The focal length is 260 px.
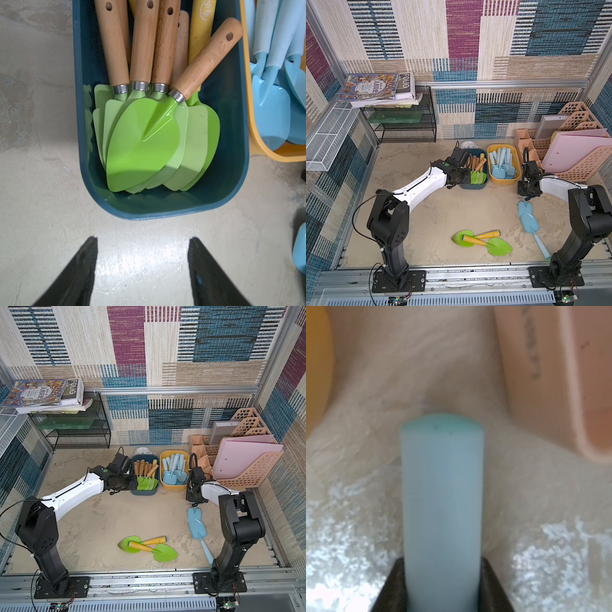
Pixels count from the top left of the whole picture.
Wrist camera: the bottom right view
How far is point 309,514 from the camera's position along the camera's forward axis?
9.5cm

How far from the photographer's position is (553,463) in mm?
97

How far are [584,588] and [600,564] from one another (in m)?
0.011

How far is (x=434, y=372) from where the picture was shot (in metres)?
0.087

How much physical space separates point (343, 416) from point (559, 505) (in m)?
0.085

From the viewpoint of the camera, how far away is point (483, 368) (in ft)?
0.287

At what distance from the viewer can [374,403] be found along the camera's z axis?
0.288 ft

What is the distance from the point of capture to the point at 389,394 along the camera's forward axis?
8.7 centimetres

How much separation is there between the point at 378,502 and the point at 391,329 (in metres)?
0.058

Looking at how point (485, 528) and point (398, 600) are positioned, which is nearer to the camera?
point (398, 600)

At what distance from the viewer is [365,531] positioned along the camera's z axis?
0.320ft

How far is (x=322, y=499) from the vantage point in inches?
3.70

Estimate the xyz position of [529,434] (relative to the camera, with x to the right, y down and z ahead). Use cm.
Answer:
(2.5, -0.9, 9.4)

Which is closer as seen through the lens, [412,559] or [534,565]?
[412,559]

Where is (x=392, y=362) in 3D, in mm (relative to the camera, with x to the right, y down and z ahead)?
(-23, -31, 85)

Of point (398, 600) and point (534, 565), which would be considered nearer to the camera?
point (398, 600)

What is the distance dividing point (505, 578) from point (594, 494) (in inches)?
1.76
